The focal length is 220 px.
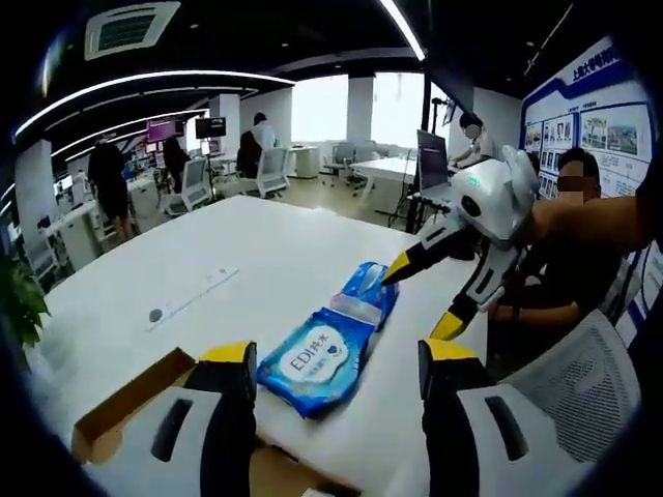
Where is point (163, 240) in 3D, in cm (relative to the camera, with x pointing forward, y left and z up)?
(61.7, 64.7, 2.4)

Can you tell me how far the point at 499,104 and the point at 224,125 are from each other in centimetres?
533.8

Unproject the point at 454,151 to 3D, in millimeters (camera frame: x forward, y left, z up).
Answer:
(3616, -2282, 1889)

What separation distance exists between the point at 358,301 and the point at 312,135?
18.158ft

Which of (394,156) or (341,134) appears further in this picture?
(341,134)

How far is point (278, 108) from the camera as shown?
5.05 m

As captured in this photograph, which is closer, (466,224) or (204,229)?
(466,224)

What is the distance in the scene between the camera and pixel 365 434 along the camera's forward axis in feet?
0.67

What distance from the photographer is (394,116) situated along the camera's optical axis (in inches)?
160.29

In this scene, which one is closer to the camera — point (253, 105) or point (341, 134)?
point (341, 134)

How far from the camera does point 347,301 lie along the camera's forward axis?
1.202 ft

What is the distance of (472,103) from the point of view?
76.8cm

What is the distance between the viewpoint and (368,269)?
1.403 ft

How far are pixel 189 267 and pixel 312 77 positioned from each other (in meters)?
5.86

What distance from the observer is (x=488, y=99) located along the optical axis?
2.90 metres

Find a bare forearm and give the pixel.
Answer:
[596,220]

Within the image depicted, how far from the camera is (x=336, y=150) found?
4468mm

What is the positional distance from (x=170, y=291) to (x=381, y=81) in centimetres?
524.5
